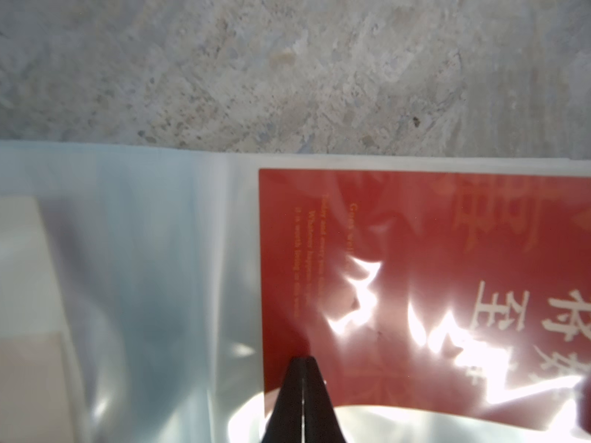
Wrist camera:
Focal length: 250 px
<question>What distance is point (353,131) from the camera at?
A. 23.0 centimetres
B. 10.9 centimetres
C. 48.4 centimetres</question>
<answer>B.</answer>
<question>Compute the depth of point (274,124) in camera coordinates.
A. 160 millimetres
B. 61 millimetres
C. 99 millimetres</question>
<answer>C.</answer>
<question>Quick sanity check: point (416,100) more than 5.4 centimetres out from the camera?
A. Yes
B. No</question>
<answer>A.</answer>
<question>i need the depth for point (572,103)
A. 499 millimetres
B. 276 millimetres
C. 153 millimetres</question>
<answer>C.</answer>
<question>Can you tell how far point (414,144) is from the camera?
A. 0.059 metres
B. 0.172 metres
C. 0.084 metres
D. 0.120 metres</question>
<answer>D.</answer>
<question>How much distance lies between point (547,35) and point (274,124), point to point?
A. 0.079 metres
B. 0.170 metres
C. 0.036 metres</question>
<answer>B.</answer>
